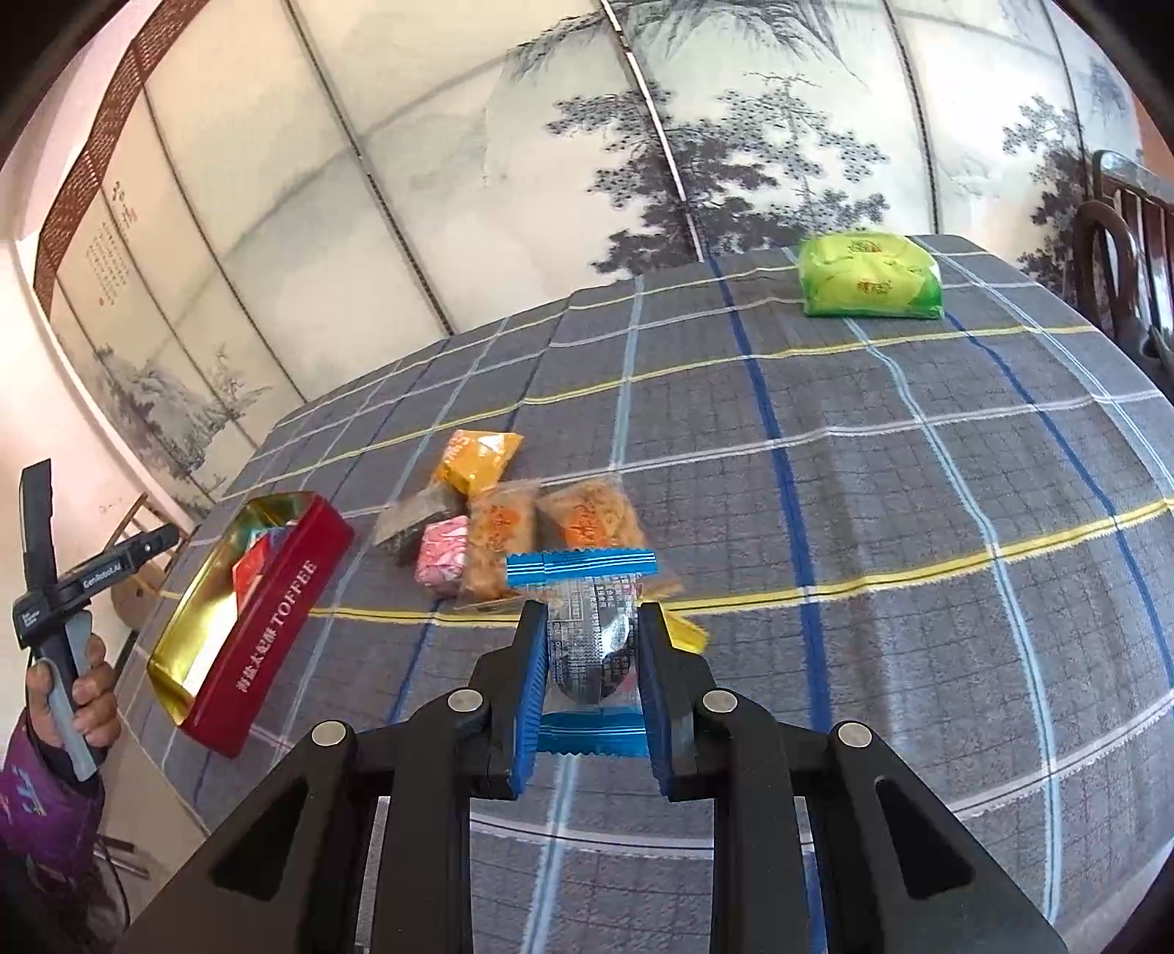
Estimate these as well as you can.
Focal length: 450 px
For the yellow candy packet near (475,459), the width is five centimetres.
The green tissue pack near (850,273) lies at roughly thirty-one centimetres from the camera.
